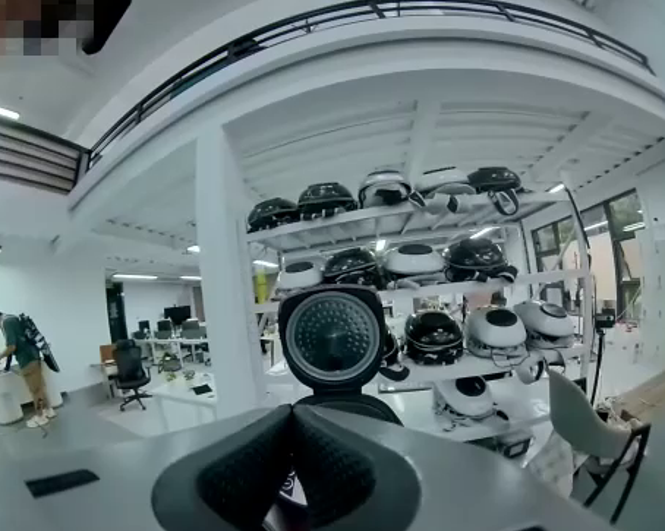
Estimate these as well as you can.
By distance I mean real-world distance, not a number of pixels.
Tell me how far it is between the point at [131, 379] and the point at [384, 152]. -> 5.05 m.
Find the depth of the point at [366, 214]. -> 1.17 m.
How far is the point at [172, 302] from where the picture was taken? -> 5.42 m.
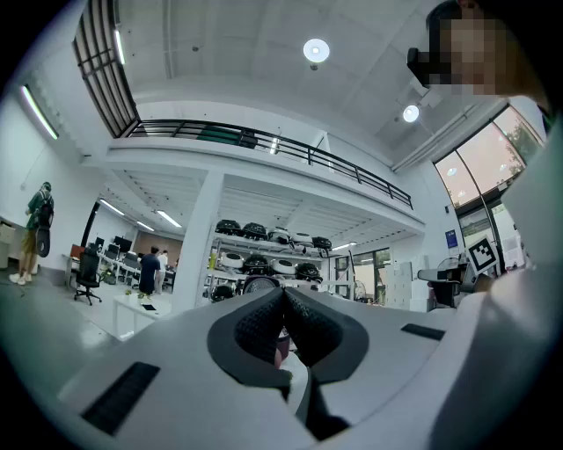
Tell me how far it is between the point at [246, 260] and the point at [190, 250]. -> 0.66 m.
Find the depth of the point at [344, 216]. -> 3.14 m.
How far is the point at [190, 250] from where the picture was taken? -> 1.23 m.
